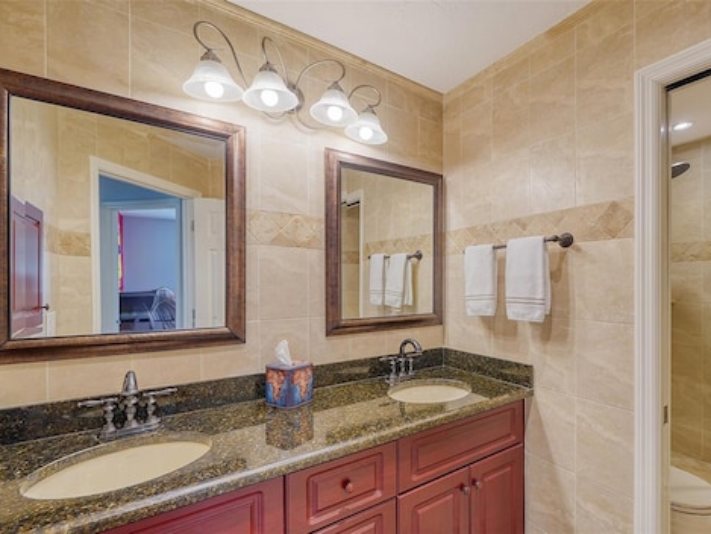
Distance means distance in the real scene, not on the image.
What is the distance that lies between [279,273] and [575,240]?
120 cm

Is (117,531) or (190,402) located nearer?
(117,531)

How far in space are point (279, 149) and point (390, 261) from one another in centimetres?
73

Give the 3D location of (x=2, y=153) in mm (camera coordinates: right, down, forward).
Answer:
(-988, -322, 1223)

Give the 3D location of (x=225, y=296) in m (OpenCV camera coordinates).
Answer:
(-0.48, 0.11, 1.50)

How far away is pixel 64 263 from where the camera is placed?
1311mm

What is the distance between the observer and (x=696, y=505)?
1.46 m

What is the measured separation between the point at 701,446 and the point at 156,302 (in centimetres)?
338

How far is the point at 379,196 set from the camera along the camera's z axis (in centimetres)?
188

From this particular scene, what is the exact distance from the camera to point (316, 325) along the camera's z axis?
169cm

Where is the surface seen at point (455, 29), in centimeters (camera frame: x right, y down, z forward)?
(42, -98, 151)

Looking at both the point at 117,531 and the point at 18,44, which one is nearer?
the point at 117,531

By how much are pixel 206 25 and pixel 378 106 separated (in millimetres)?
770

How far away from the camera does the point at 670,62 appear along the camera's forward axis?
1.09 meters

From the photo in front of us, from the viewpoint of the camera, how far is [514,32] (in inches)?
59.1

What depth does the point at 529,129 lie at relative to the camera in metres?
1.57

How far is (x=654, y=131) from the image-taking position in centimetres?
114

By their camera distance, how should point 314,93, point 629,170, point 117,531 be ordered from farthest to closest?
1. point 314,93
2. point 629,170
3. point 117,531

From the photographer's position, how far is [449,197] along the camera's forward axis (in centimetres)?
202

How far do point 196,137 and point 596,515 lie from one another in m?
2.06

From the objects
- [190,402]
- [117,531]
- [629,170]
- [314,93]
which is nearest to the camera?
[117,531]

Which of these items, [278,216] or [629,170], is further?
[278,216]

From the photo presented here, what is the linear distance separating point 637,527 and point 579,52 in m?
1.75
